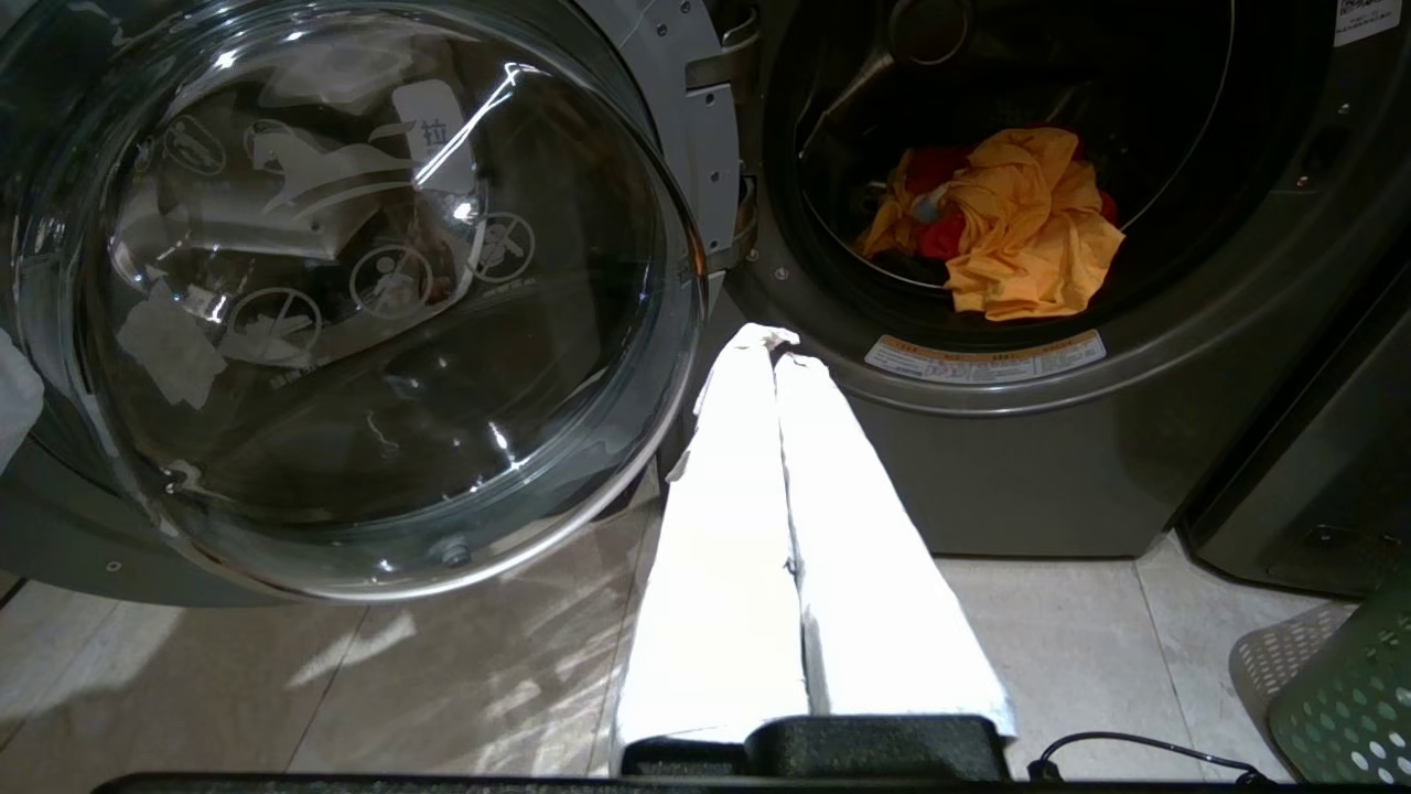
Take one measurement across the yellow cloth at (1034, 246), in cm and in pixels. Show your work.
Real span ≈ 20.4 cm
Edge pixels: (1029, 129), (1037, 317)
Apparent span = √((1037 − 1029)² + (317 − 129)²) = 188 px
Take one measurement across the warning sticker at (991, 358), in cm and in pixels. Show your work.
Real span ≈ 24.3 cm
Edge pixels: (868, 362), (1105, 355)
Apparent span = √((1105 − 868)² + (362 − 355)²) = 237 px
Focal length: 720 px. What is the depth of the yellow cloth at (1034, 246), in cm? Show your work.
Depth = focal length × real span ÷ apparent span = 720 × 20.4 ÷ 188 = 78.1 cm
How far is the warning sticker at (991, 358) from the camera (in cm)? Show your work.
Depth = focal length × real span ÷ apparent span = 720 × 24.3 ÷ 237 = 73.8 cm
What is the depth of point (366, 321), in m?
0.456
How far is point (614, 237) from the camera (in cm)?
48.3
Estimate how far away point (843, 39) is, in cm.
103.1
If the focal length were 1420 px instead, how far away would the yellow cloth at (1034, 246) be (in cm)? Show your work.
Depth = focal length × real span ÷ apparent span = 1420 × 20.4 ÷ 188 = 154.1 cm
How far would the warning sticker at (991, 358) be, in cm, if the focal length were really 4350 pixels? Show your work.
Depth = focal length × real span ÷ apparent span = 4350 × 24.3 ÷ 237 = 446.0 cm
